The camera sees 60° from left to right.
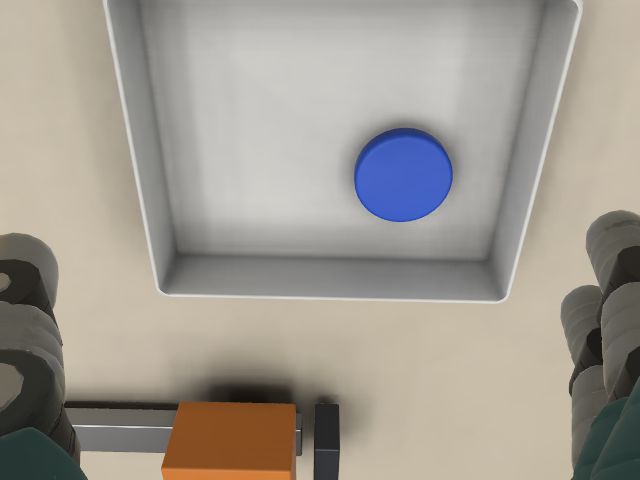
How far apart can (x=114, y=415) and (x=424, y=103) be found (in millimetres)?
349

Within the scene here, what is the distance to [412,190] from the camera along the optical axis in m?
0.339

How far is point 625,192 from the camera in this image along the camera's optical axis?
358 mm

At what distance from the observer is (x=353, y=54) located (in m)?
0.309

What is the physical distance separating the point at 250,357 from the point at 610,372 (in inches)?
14.50

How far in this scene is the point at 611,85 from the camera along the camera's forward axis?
32.0 cm

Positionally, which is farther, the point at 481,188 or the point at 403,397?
the point at 403,397

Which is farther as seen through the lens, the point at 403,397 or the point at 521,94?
the point at 403,397

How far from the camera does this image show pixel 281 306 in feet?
1.358

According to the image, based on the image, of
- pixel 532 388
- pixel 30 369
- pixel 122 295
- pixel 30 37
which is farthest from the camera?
pixel 532 388

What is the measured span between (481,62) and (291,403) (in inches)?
12.22

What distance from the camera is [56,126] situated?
0.339 m

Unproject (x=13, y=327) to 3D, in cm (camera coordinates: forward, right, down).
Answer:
(10.9, -6.0, 1.7)

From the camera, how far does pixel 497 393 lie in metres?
0.461

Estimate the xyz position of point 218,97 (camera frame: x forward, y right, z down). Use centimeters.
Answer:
(32.3, -5.9, -8.3)

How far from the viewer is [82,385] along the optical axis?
46.4cm

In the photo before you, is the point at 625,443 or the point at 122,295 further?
the point at 122,295

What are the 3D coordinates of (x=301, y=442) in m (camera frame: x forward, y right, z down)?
(0.457, -0.015, 0.167)

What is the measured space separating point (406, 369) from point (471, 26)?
0.871 feet

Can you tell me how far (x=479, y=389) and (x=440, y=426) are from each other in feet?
0.178

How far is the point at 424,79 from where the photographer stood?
0.316 m

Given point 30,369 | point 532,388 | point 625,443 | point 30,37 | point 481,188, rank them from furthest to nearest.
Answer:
point 532,388 > point 481,188 > point 30,37 > point 30,369 > point 625,443

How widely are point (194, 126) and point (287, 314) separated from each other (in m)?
0.159
